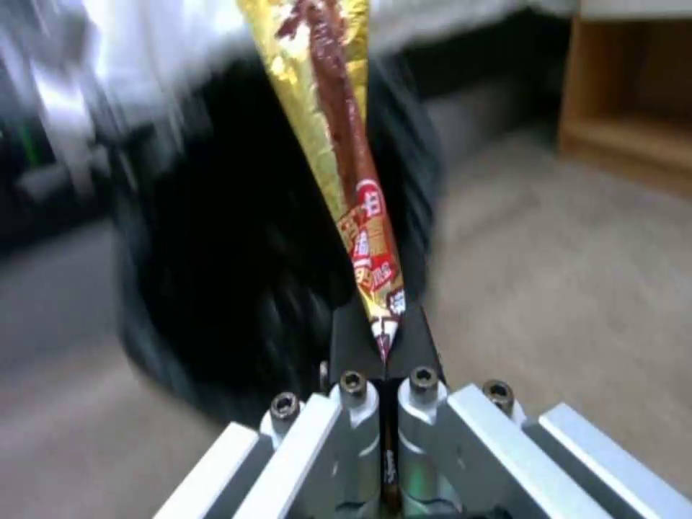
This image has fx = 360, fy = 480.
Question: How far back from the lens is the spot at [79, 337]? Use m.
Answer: ~0.67 m

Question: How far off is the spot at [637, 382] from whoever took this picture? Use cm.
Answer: ~47 cm

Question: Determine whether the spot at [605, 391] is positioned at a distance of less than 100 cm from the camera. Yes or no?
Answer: yes

